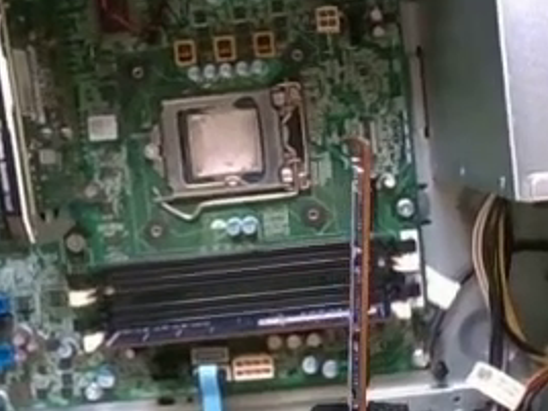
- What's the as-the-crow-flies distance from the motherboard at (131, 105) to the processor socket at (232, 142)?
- 5.1 centimeters
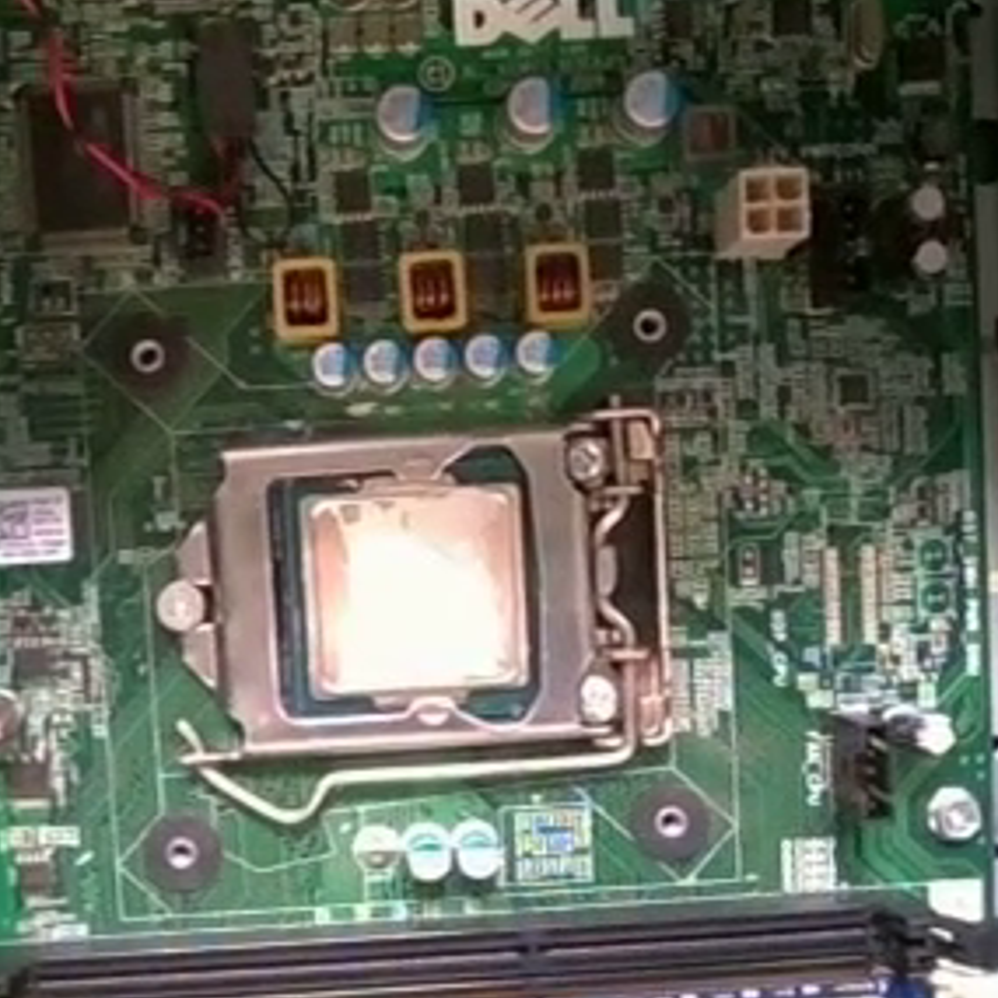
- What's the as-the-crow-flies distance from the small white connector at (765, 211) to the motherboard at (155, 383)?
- 9.1 centimeters
